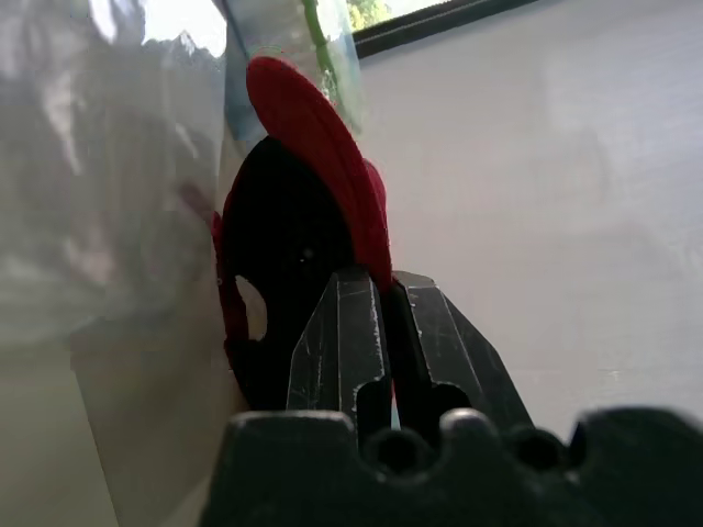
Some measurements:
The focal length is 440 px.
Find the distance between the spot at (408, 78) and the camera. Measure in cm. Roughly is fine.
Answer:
64cm
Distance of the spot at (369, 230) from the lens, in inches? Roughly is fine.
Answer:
4in
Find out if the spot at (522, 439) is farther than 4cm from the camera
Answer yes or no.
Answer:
yes
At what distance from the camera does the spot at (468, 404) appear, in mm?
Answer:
63mm
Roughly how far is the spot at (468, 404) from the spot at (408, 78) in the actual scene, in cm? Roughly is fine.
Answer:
65cm
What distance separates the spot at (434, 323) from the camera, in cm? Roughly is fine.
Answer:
8cm
